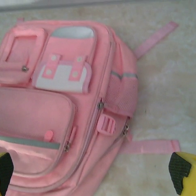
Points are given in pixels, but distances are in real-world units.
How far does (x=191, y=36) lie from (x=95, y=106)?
342mm

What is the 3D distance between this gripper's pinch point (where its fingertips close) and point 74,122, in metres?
0.193

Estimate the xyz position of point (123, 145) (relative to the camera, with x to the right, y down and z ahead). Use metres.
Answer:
(0.054, 0.100, 0.341)

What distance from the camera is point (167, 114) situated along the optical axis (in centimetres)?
35.4

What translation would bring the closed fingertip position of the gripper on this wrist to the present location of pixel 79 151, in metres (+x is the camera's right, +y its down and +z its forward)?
(-0.026, 0.052, 0.170)

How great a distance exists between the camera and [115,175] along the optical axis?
31.7 cm

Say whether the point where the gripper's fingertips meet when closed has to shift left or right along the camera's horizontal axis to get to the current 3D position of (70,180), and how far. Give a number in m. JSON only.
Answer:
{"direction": "left", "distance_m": 0.040}

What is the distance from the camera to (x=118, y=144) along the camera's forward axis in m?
0.313

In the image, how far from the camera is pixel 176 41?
439mm

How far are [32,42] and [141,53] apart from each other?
0.930ft

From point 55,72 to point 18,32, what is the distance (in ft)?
0.601

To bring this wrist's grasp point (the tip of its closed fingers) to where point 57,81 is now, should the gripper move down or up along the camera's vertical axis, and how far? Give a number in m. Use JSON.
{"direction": "up", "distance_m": 0.069}

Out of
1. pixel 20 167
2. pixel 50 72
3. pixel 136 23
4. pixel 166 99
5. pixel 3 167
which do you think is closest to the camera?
pixel 3 167

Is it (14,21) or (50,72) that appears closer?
(50,72)

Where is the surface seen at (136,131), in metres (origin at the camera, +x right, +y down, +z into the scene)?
(0.082, 0.072, 0.350)

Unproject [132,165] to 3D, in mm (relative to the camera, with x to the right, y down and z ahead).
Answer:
(69, 134, 320)

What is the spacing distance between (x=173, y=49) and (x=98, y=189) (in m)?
0.384

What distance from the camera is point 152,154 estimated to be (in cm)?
32.4

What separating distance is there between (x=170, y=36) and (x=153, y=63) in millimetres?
103

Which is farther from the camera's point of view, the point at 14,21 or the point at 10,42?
the point at 14,21

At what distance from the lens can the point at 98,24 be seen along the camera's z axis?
0.372m

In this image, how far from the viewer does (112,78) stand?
328 millimetres

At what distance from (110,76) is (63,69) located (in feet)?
0.313

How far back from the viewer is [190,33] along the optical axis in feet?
1.454

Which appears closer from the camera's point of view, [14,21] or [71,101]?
[71,101]

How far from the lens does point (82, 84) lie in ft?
0.975

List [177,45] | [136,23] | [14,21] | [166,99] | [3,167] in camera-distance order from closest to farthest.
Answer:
[3,167] < [166,99] < [177,45] < [136,23] < [14,21]
